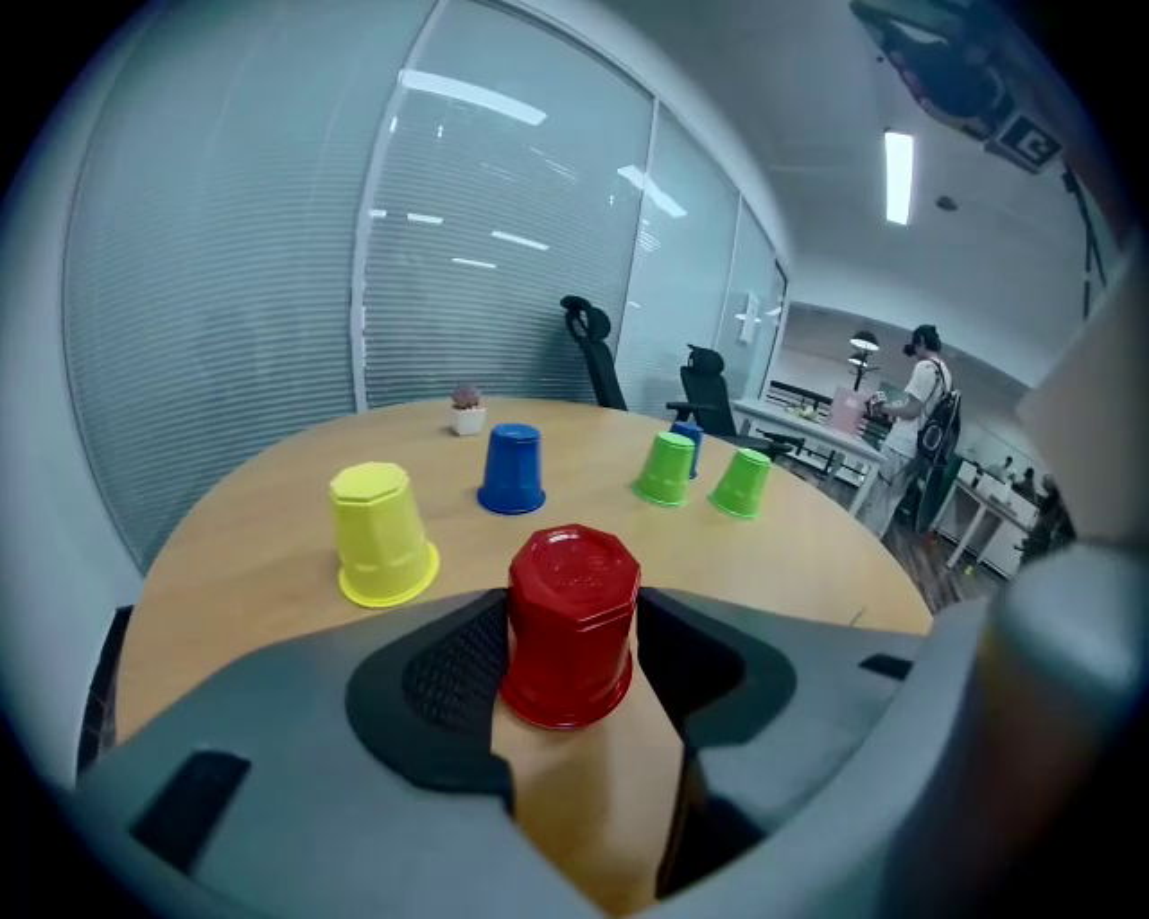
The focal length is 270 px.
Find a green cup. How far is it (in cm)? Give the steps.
Location: (666, 467)
Opposite edges: (645, 462), (692, 475)
Size in pixels = √((692 − 645)² + (475 − 462)²) = 49 px
Actual size ≈ 6.0 cm
Distance from the camera = focal length × actual size ÷ size in pixels = 270 × 6.0 ÷ 49 = 33.1 cm
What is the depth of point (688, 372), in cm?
137.3
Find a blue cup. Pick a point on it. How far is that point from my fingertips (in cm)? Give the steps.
Where the fingertips would meet: at (592, 586), depth ≈ 11.0 cm
Blue cup: at (512, 471), depth ≈ 25.3 cm
Forward = object depth − fingertip depth = 25.3 − 11.0 = 14.3 cm
Right of the fingertips ≈ -6.6 cm
Down from the fingertips ≈ -4.4 cm
Total distance = √(forward² + right² + down²) = √(14.3² + (-6.6)² + (-4.4)²) = 16.4 cm
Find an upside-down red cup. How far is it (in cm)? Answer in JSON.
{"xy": [570, 620], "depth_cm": 7.5}
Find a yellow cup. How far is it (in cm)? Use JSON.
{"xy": [377, 532], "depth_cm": 13.4}
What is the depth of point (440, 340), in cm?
79.1
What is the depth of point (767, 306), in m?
2.330
